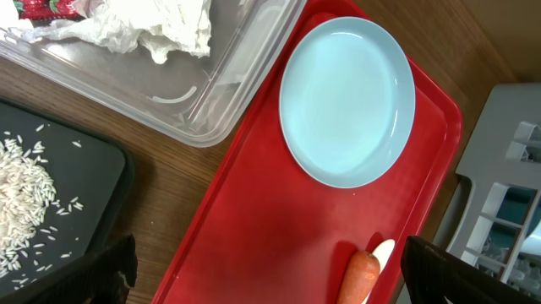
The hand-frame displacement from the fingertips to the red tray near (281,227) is 12 mm to the right, 138 mm down and 168 mm forward.
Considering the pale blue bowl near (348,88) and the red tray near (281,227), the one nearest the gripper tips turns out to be the red tray.
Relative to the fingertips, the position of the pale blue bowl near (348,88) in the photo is higher.
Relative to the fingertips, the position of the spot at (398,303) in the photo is lower.
